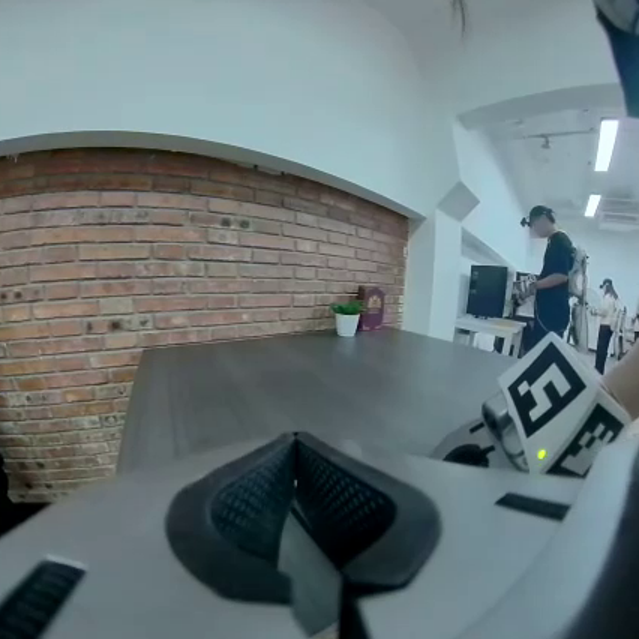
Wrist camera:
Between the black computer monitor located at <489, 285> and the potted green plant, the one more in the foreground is the potted green plant.
